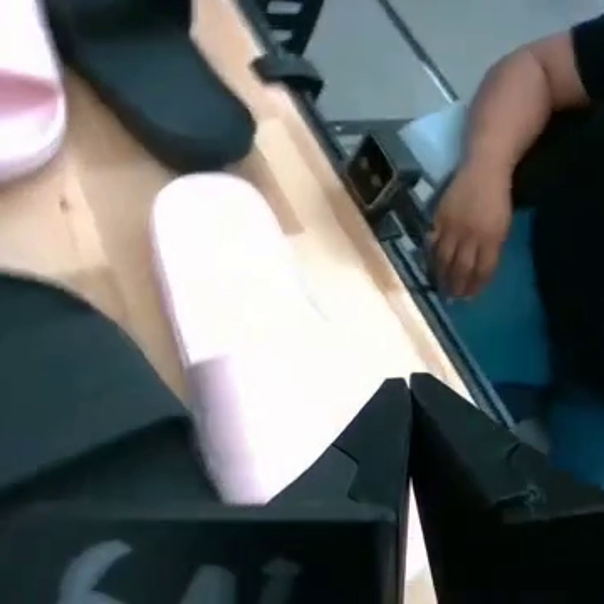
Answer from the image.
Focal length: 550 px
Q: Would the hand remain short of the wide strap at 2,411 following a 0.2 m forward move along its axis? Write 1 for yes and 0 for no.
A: 0
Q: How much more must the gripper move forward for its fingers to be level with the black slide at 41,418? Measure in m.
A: 0.080
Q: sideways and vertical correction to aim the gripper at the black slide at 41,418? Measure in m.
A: left by 0.132; down by 0.054
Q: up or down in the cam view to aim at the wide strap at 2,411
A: down
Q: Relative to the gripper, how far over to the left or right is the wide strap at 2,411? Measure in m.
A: left by 0.144
